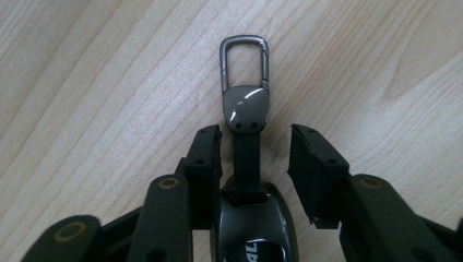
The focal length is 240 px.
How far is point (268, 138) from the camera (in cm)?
11.4
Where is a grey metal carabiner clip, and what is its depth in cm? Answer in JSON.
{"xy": [246, 98], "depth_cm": 8.7}
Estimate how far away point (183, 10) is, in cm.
10.3
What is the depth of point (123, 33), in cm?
10.5
